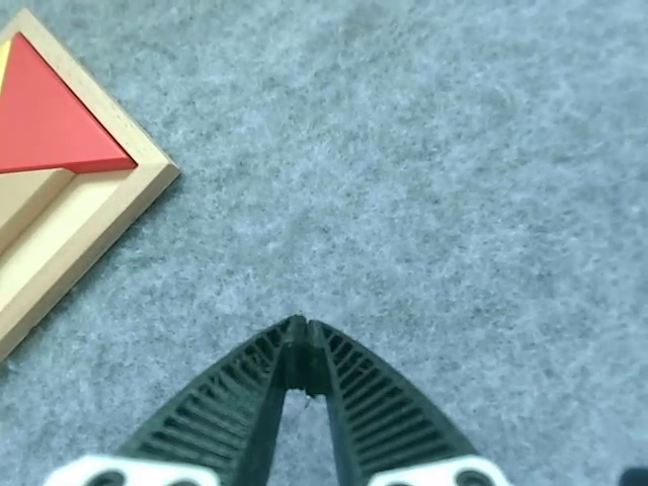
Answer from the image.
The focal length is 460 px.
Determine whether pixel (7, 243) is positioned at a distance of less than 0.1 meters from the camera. No
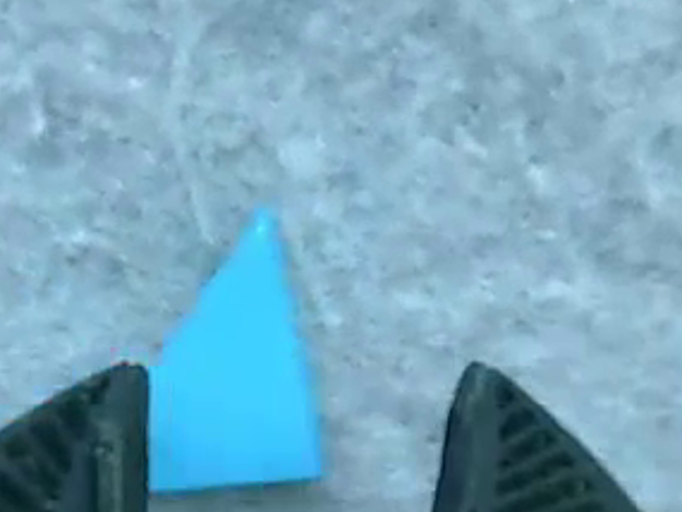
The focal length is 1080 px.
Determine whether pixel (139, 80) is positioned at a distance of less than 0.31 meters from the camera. Yes
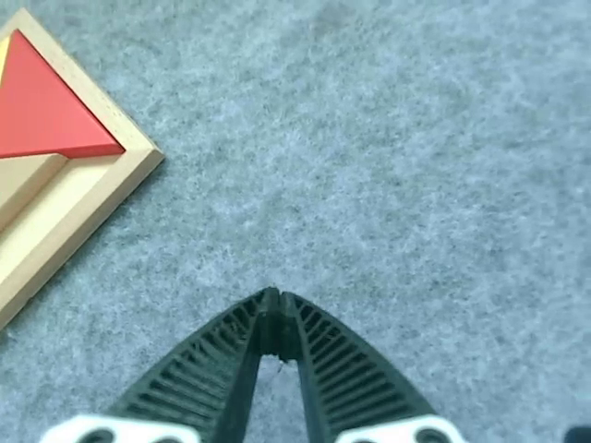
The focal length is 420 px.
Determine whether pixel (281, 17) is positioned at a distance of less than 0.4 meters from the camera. Yes
